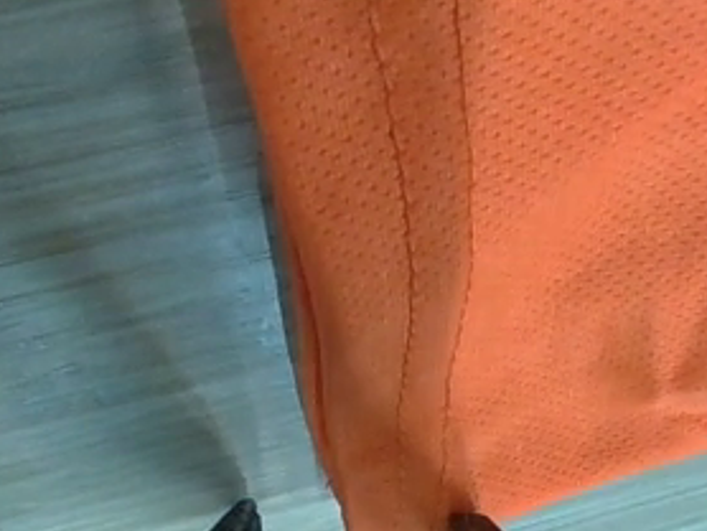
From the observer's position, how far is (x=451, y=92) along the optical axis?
0.093m

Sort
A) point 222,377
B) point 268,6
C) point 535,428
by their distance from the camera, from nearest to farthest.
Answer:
point 268,6 → point 222,377 → point 535,428

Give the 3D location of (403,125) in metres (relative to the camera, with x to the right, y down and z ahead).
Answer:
(0.005, -0.013, 0.095)

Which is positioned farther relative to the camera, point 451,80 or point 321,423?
point 321,423

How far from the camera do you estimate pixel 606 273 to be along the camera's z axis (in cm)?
12.3

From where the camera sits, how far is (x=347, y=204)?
100 millimetres

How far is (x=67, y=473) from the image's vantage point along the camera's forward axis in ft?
0.426

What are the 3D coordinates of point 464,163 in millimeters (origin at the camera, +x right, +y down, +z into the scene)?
(11, -10, 100)

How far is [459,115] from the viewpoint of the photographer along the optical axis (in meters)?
0.095

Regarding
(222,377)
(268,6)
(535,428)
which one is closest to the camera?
(268,6)

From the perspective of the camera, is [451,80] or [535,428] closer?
[451,80]

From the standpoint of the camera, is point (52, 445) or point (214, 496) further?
point (214, 496)

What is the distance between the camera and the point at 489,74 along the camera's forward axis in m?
0.093

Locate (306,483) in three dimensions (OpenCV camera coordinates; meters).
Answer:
(-0.007, 0.033, 0.150)

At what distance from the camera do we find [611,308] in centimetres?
12.9

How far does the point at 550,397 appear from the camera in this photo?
0.140 m

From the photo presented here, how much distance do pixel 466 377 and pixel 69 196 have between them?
0.058 meters

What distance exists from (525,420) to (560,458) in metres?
0.015

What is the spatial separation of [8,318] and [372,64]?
46 millimetres

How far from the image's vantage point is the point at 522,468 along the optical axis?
0.152 m

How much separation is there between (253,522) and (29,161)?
0.064m

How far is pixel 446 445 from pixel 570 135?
5.5 cm

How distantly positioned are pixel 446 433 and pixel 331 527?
0.125ft
